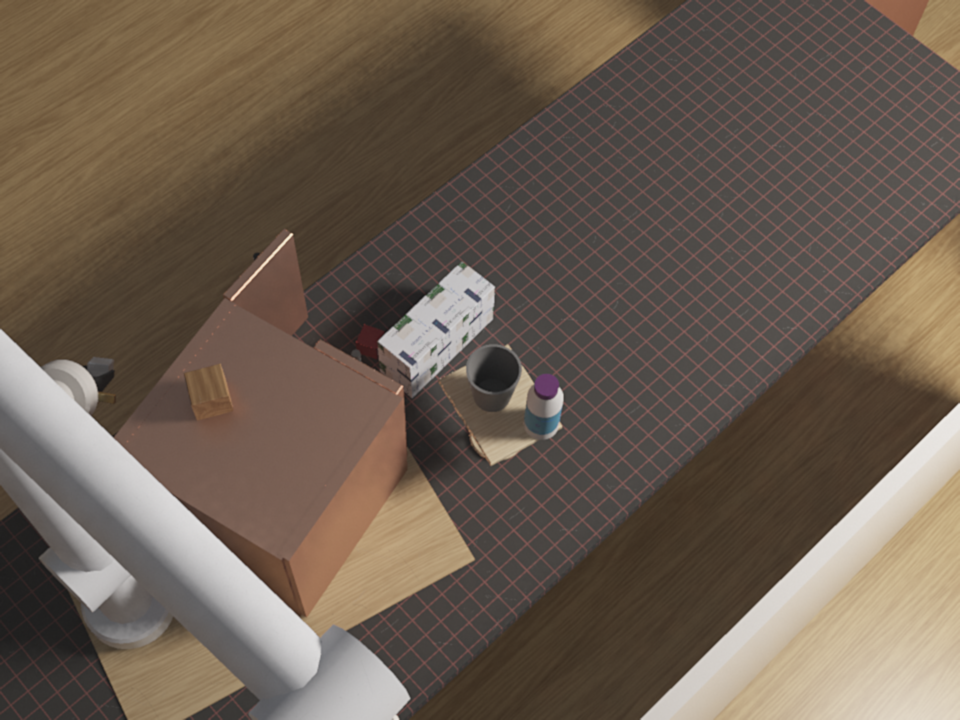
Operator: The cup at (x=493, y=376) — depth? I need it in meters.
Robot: 1.80
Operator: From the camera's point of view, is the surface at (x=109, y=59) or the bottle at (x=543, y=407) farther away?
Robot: surface at (x=109, y=59)
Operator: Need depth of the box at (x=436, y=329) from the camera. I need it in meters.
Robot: 1.86
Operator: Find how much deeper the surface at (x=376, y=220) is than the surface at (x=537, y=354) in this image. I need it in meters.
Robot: 0.95
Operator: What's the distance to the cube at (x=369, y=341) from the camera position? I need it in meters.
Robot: 1.92
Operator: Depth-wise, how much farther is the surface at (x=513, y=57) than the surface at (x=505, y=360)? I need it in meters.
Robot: 1.35
